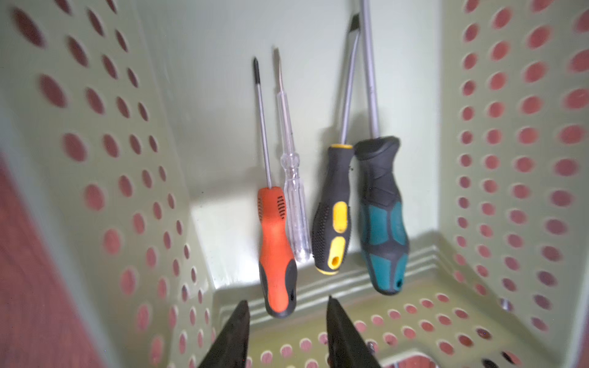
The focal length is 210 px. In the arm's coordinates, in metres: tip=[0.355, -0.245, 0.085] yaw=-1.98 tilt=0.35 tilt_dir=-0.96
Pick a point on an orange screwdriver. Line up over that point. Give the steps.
Orange screwdriver: at (277, 257)
Going straight down, the gripper lands at: (279, 257)
Offset right in the image: about -0.002 m
Offset up in the image: about -0.001 m
Image right, in the arm's axes = (cos(yaw), sin(yaw)) = (cos(-1.98), sin(-1.98)) = (-0.398, -0.917)
Image up, in the arm's axes = (-sin(yaw), cos(yaw)) = (0.917, -0.398)
Move = offset right * image right + offset up * image up = -0.002 * (-0.398, -0.917) + (-0.001) * (0.917, -0.398) = (0.000, 0.002) m
Goal = tip + move = (0.355, -0.245) + (0.000, 0.002) = (0.355, -0.243) m
Length of the move = sqrt(0.000^2 + 0.002^2) = 0.002 m
Lined up already (within 0.02 m)? 0.002 < 0.02, so yes
